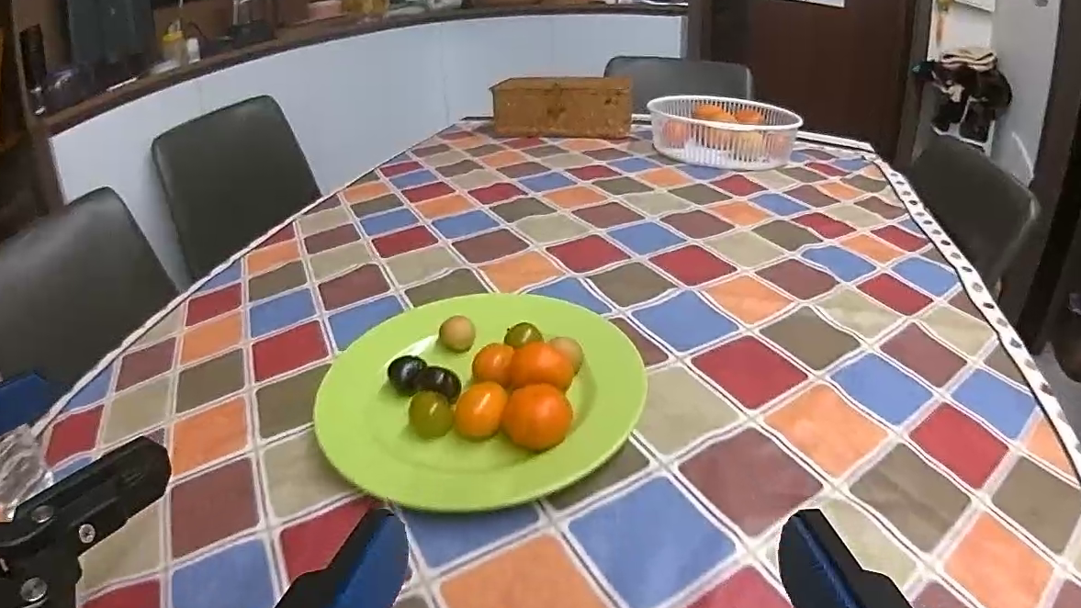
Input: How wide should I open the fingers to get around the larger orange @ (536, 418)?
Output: 3.8 cm
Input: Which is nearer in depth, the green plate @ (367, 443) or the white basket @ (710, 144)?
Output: the green plate
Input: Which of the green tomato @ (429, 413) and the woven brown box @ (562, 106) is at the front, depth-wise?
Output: the green tomato
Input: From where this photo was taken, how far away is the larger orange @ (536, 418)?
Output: 31.8 cm
